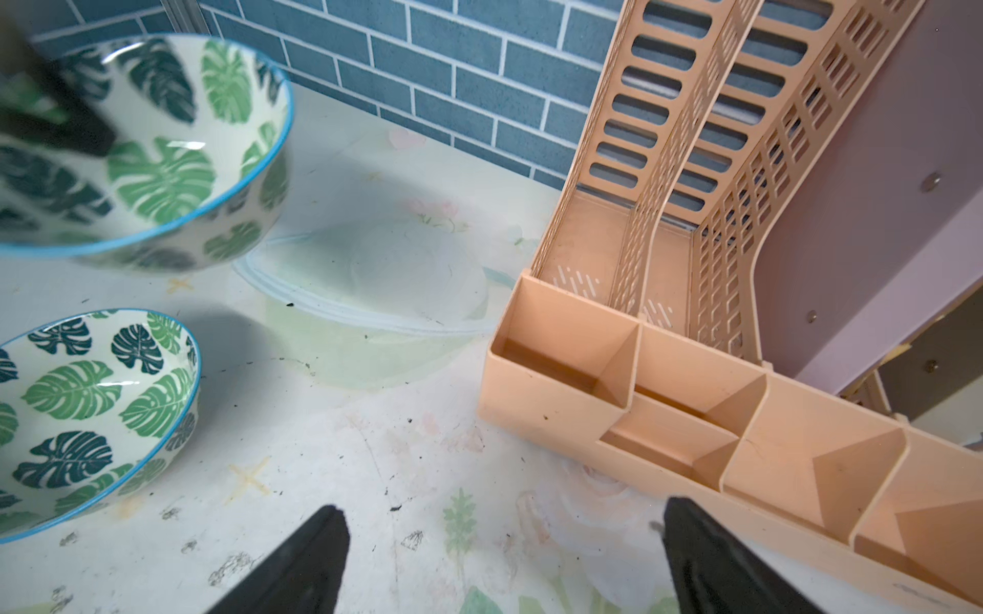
Looking down the gripper's axis, the fingertips are behind the leaf bowl at (100, 376) by 118 mm.
Relative to the gripper, the leaf bowl at (100, 376) is on the left.
